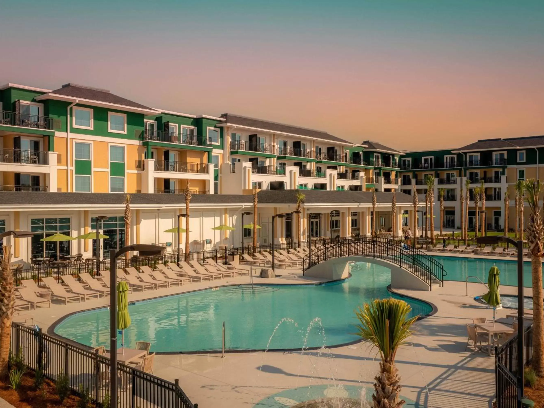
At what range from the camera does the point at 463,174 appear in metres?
62.8

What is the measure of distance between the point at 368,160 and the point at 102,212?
42831 millimetres

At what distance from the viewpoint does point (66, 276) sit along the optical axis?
22666 millimetres

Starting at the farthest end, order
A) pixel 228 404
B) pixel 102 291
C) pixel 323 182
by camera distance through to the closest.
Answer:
pixel 323 182 → pixel 102 291 → pixel 228 404

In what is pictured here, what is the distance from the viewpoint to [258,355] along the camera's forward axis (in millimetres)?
13439

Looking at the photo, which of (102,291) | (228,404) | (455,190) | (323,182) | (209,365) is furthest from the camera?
(455,190)

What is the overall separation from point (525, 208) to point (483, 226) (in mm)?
14111

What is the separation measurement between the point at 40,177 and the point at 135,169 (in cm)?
724

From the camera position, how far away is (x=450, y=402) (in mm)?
9772

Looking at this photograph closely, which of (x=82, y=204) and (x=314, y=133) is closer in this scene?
(x=82, y=204)

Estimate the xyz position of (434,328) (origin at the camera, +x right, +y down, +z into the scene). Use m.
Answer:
(5.68, 4.36, 15.81)

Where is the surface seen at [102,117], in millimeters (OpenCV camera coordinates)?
(-13063, -6705, 35684)

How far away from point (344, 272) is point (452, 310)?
9750 mm

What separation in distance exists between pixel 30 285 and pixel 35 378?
11.1 m

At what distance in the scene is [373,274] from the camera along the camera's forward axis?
30328mm

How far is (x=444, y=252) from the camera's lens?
38.7 m

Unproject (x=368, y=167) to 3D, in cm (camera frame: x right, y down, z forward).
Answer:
(1359, -512, 6356)

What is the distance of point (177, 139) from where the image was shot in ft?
135

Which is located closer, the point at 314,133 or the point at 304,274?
the point at 304,274

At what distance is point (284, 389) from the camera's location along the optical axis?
421 inches

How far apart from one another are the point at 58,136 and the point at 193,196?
10.6 m

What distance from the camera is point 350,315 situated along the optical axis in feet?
64.2

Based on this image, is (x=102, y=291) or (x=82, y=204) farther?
(x=82, y=204)
